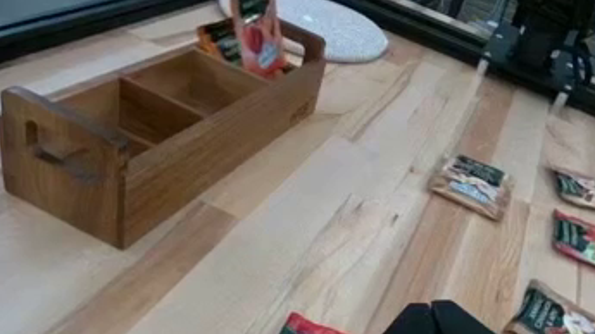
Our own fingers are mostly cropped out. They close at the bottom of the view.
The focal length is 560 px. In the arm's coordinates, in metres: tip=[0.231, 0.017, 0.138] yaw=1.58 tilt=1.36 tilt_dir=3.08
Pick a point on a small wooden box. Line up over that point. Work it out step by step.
Small wooden box: at (121, 147)
Where the gripper would land: below the image
Error right in the image ≈ -0.117 m
Error up in the image ≈ 0.162 m
Image right, in the arm's axes = (cos(yaw), sin(yaw)) = (cos(1.58), sin(1.58)) = (-0.009, 1.000)
Image up, in the arm's axes = (-sin(yaw), cos(yaw)) = (-1.000, -0.009)
Move = error right × image right + error up × image up = -0.117 × (-0.009, 1.000) + 0.162 × (-1.000, -0.009) = (-0.161, -0.118) m
Goal = tip + move = (0.231, 0.017) + (-0.161, -0.118) = (0.070, -0.101) m
Distance to move = √((-0.161)² + (-0.118)²) = 0.200 m
Lined up to begin with (within 0.02 m)? 0.200 ≥ 0.02, so no
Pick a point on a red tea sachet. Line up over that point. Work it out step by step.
Red tea sachet: at (583, 241)
Where the gripper would land: below the image
Error right in the image ≈ 0.197 m
Error up in the image ≈ 0.290 m
Image right, in the arm's axes = (cos(yaw), sin(yaw)) = (cos(1.58), sin(1.58)) = (-0.009, 1.000)
Image up, in the arm's axes = (-sin(yaw), cos(yaw)) = (-1.000, -0.009)
Move = error right × image right + error up × image up = 0.197 × (-0.009, 1.000) + 0.290 × (-1.000, -0.009) = (-0.292, 0.194) m
Goal = tip + move = (0.231, 0.017) + (-0.292, 0.194) = (-0.061, 0.211) m
Distance to move = √((-0.292)² + 0.194²) = 0.351 m
Lined up to begin with (within 0.02 m)? 0.351 ≥ 0.02, so no
